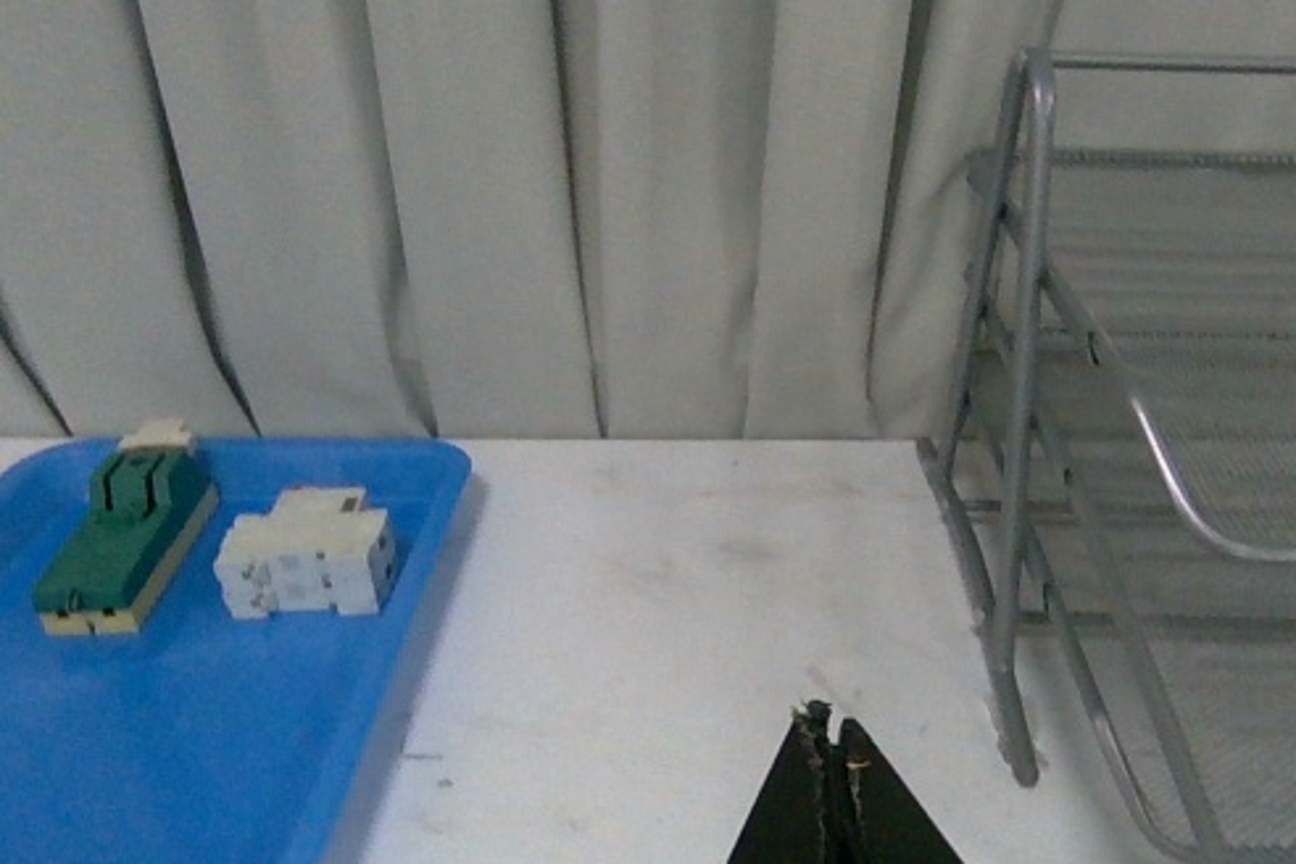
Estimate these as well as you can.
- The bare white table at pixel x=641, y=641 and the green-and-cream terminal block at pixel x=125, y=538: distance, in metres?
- 0.269 m
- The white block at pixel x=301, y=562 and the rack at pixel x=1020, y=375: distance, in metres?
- 0.349 m
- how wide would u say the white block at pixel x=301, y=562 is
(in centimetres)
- Best guess: 8.4 cm.
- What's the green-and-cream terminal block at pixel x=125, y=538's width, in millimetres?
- I'd say 55 mm.
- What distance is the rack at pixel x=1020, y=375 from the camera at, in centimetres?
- 44.9 cm.
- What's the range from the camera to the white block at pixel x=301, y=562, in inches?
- Around 20.2 in.
